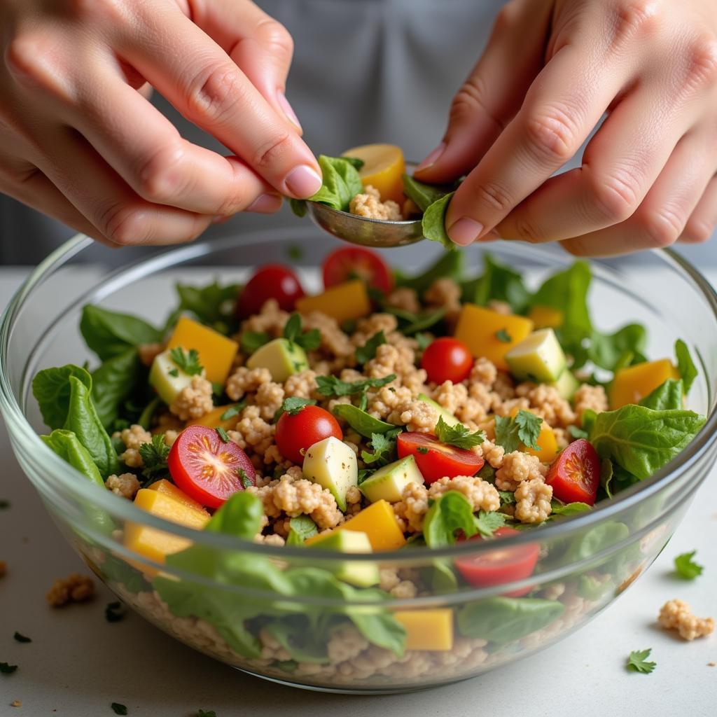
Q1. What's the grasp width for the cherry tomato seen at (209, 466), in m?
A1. ~0.03 m.

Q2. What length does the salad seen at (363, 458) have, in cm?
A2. ~24 cm.

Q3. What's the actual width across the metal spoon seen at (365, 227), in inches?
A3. ~2 in.

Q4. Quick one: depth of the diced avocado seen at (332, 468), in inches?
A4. ~18 in.

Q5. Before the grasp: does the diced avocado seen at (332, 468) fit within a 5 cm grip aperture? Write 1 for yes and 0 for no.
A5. 1

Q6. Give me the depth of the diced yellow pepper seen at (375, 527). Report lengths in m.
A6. ~0.45 m.

